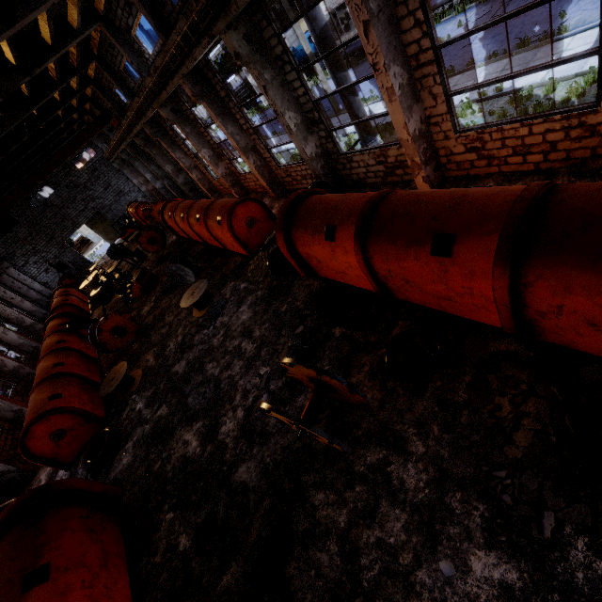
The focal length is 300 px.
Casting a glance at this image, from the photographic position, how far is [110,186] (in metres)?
37.4

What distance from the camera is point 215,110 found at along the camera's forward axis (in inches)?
523

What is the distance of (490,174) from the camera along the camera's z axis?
831 centimetres

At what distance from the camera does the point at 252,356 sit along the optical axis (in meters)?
9.38

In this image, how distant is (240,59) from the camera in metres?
9.36

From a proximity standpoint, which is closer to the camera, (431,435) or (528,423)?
(528,423)

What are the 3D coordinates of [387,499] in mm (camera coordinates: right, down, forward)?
(1446, 3343, 5059)

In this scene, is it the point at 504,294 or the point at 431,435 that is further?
the point at 431,435

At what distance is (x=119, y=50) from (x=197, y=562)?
20.5 m

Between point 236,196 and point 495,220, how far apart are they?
17419 mm

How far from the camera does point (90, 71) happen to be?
19.8 metres

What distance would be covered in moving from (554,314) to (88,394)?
51.2 ft

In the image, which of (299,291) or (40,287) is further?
(40,287)

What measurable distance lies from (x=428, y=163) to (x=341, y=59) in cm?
471

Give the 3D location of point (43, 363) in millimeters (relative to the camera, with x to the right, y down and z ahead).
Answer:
(-12193, 2965, 14266)

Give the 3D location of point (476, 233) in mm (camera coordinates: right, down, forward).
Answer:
(2812, -1078, 4824)

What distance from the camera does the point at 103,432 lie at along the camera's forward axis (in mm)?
10742

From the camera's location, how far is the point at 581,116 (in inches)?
240

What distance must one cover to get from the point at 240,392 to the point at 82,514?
469cm

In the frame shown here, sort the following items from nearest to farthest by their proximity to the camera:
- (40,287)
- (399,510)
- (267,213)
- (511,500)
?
(511,500) < (399,510) < (267,213) < (40,287)

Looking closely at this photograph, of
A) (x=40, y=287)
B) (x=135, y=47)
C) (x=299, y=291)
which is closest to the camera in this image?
(x=299, y=291)

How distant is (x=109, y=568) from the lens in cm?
674

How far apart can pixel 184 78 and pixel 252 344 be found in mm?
11303
